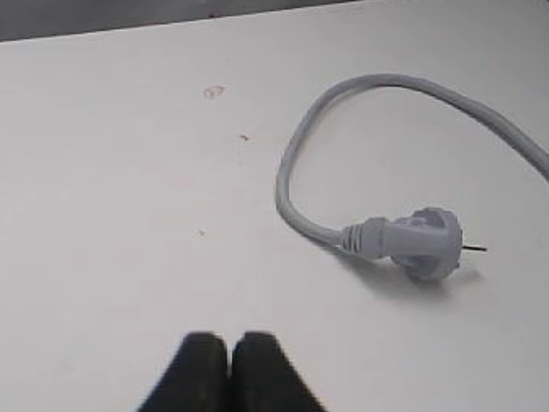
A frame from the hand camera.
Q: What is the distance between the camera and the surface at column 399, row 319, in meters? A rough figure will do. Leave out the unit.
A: 0.38
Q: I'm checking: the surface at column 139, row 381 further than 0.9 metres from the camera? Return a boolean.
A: False
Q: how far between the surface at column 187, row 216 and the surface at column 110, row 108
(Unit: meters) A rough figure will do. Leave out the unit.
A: 0.14
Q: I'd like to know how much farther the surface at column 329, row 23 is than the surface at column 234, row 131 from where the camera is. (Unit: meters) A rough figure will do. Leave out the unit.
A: 0.13
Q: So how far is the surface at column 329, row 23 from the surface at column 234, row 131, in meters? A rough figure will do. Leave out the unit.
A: 0.18
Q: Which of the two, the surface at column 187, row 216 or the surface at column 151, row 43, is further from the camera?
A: surface at column 151, row 43
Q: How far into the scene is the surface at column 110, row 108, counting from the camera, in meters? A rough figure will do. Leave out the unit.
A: 0.55
